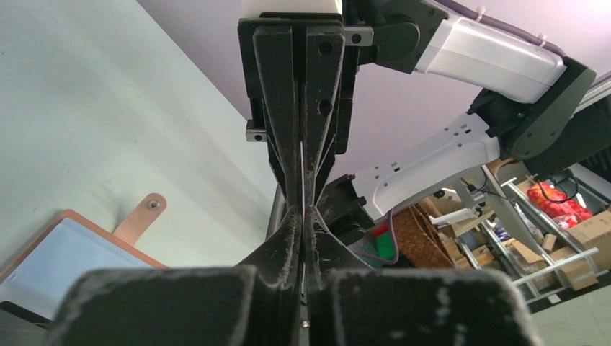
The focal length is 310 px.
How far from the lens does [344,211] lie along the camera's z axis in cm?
43.7

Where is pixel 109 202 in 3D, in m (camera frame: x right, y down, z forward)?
(-0.187, 0.026, 0.290)

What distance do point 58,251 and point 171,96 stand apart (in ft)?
1.017

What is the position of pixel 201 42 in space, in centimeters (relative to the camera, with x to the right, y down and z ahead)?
(-22.4, -28.1, 65.4)

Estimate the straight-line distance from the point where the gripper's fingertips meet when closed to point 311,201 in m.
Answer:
0.033

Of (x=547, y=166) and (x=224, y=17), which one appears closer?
(x=224, y=17)

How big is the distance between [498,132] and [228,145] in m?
0.407

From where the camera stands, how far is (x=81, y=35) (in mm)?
385

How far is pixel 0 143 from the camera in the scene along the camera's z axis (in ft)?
0.791

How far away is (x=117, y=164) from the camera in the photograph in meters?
0.320

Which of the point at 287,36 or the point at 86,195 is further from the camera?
the point at 86,195

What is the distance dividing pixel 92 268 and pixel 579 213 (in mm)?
4237

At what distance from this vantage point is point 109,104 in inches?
14.17

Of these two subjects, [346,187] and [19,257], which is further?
[346,187]

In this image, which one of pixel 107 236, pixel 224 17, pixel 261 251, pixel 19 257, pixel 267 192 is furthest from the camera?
pixel 224 17

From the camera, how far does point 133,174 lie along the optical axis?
1.086ft

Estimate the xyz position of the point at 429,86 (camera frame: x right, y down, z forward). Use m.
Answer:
(0.276, -0.197, 0.693)

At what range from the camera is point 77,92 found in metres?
0.330

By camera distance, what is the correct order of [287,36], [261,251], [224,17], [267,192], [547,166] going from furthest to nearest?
[547,166] → [224,17] → [267,192] → [287,36] → [261,251]

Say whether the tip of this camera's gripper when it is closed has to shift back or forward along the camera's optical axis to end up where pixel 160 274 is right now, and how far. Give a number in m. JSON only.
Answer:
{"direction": "back", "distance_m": 0.116}

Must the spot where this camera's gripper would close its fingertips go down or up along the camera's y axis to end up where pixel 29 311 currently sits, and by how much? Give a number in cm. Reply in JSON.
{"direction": "down", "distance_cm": 6.7}

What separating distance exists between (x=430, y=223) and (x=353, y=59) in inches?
32.25

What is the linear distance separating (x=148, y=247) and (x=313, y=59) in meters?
0.242

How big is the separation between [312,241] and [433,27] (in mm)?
245

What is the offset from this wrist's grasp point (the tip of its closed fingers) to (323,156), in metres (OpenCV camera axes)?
(0.012, -0.030, 0.059)

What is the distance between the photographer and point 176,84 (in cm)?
50.9

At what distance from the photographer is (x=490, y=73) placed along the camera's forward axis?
317 mm
